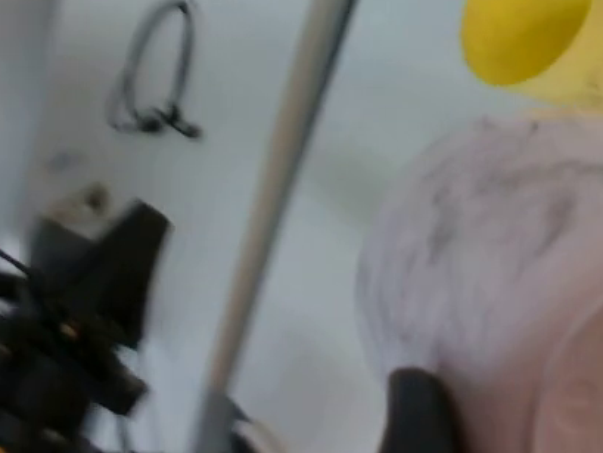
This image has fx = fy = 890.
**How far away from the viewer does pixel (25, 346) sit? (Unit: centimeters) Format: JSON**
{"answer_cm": 48.4}

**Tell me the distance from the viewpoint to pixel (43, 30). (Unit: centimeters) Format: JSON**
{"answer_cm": 136.0}

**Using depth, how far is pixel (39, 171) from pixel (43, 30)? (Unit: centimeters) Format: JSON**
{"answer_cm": 28.6}

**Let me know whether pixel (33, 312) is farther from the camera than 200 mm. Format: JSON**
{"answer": true}

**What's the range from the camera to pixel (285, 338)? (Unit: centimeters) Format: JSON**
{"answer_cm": 66.2}

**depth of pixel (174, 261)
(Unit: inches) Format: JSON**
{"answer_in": 32.9}

